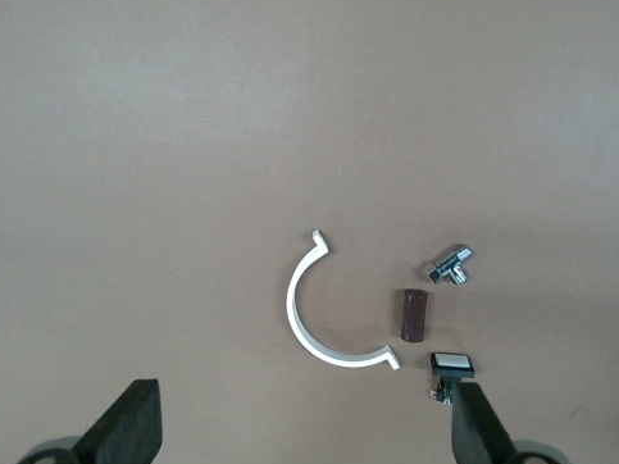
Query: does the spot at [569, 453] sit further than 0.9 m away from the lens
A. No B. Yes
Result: A
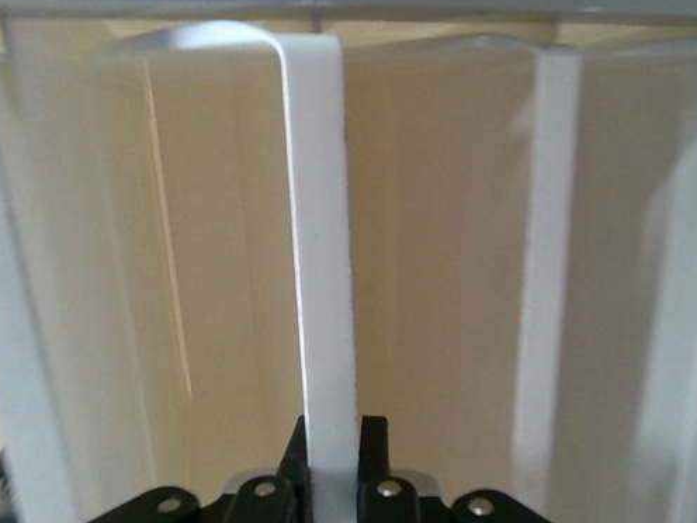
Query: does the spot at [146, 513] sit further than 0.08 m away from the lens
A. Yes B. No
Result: A
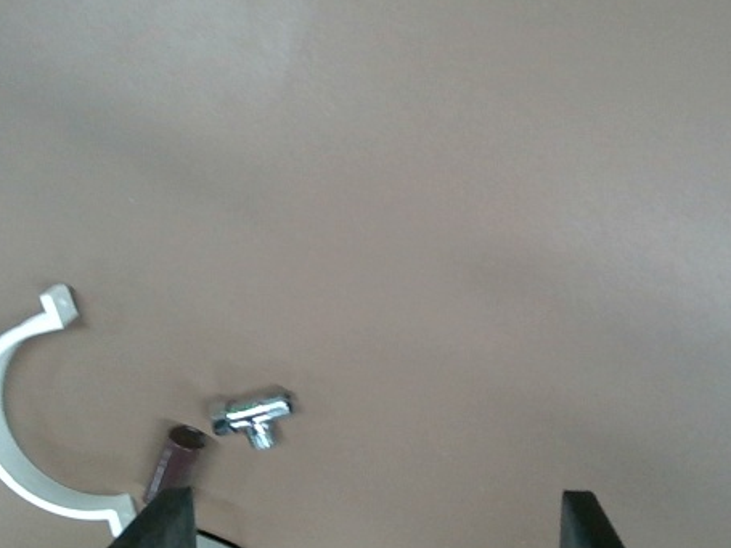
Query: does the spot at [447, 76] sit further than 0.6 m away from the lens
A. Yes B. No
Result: B
